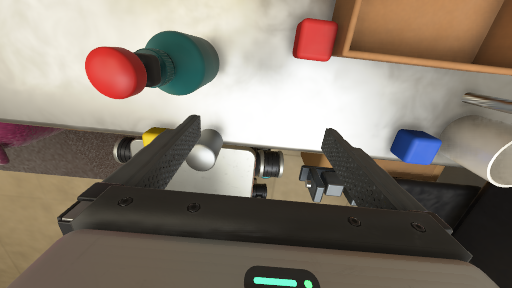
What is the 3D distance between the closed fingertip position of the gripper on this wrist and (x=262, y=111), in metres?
0.16

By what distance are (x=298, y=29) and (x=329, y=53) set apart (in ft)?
0.18

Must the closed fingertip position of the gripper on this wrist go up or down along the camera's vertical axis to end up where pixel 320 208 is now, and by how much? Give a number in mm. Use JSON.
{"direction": "down", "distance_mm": 37}

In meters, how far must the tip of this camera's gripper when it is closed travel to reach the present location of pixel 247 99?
0.16

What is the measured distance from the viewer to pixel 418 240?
0.07m

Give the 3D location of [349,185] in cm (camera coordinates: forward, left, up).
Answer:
(14.6, -6.9, -3.1)

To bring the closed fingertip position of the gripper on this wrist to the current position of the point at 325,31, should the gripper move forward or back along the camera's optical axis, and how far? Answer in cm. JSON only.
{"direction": "forward", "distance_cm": 5.2}

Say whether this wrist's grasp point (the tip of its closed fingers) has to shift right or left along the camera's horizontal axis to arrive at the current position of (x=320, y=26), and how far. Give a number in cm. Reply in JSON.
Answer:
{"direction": "right", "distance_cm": 7.7}

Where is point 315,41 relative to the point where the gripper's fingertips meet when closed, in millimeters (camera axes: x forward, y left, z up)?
(57, -73, 125)

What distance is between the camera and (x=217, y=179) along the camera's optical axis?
0.59 meters

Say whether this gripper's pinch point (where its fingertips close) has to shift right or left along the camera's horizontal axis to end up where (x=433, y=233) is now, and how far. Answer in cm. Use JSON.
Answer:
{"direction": "right", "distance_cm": 5.7}

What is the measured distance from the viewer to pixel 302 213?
0.241ft

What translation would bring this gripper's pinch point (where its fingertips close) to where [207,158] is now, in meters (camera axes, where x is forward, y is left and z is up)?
(0.109, 0.084, -0.036)

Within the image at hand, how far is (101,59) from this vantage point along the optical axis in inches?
4.94

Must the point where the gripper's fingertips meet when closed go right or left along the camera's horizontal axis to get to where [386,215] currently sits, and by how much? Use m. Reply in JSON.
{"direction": "right", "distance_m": 0.044}

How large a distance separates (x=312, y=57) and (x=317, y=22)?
4.2cm

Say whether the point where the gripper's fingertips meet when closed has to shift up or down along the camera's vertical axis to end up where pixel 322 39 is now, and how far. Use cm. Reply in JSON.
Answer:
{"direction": "up", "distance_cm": 12.7}

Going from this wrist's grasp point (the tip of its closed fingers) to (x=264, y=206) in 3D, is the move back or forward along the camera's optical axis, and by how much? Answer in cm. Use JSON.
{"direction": "back", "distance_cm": 13.3}

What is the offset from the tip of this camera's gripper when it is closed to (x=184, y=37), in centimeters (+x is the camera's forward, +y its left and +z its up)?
(0.9, 8.5, 10.4)

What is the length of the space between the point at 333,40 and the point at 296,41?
5.0cm
